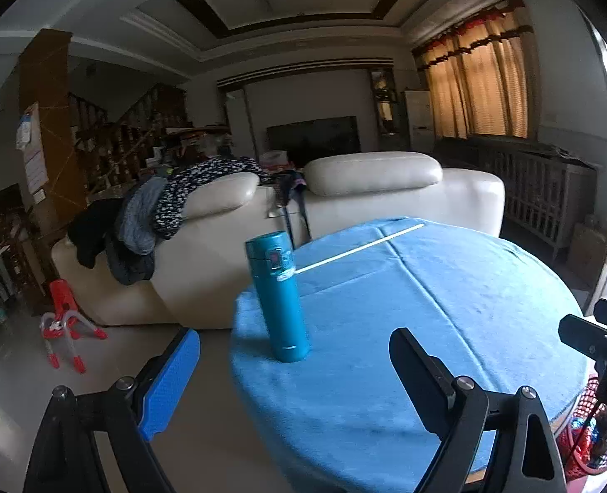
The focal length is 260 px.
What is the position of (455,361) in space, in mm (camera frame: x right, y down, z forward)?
(253, 184, 335)

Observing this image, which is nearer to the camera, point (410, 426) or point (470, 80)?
point (410, 426)

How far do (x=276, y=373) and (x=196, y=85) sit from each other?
5.08 meters

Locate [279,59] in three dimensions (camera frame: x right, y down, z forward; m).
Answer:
(-0.392, -3.383, 3.677)

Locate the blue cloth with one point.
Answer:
(439, 308)

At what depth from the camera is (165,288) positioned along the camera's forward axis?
107.7 cm

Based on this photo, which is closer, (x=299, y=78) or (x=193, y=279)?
(x=193, y=279)

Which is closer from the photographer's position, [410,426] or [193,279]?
[410,426]

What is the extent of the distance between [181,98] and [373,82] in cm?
353.3

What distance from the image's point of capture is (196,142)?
2760 millimetres

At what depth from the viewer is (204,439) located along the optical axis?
0.77 m

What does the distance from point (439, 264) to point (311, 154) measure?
4.12 metres

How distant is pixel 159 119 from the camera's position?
123.27 inches

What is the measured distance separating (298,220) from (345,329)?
0.55 metres

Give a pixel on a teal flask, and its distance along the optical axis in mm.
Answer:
(279, 299), 353 mm

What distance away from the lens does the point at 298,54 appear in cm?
364.3

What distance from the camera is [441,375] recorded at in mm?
71

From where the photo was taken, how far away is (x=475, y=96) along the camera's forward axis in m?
2.42

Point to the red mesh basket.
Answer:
(593, 437)

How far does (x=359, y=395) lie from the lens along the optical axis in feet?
1.05
